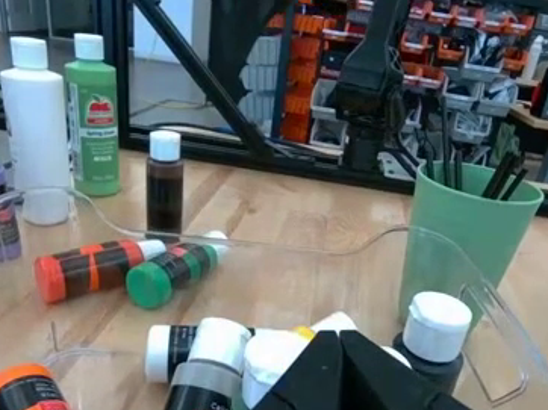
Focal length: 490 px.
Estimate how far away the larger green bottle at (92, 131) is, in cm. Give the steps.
True size ~ 16.1 cm
Edges: (88, 33), (95, 195)
Size in pixels = sqrt((95 - 88)**2 + (195 - 33)**2) = 162 px
Distance from the camera = focal length * true size / size in pixels = 490 * 16.1 / 162 = 48.7 cm
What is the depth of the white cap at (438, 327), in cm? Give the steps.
True size ~ 2.4 cm
Edges: (410, 317), (463, 337)
Size in pixels = sqrt((463 - 410)**2 + (337 - 317)**2) = 57 px
Distance from the camera = focal length * true size / size in pixels = 490 * 2.4 / 57 = 20.6 cm
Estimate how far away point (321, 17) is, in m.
2.127
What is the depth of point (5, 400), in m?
0.226
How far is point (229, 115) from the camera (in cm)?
65.8
